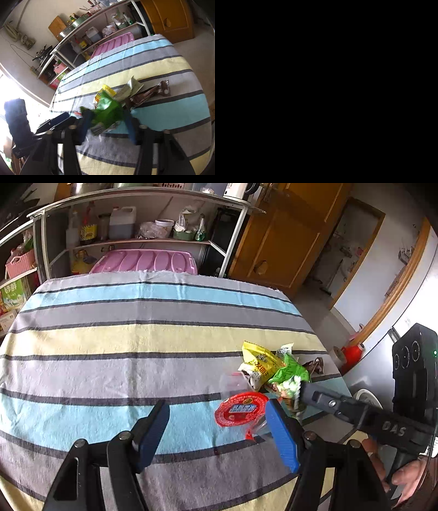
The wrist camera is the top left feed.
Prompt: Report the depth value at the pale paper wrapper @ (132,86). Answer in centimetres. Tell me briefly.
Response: The pale paper wrapper @ (132,86) is at a depth of 14.9 cm.

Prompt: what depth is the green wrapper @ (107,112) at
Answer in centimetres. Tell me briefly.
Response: From where the picture was taken, the green wrapper @ (107,112) is about 11.5 cm away.

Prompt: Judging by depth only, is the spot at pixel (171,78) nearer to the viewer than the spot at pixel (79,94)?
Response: Yes.

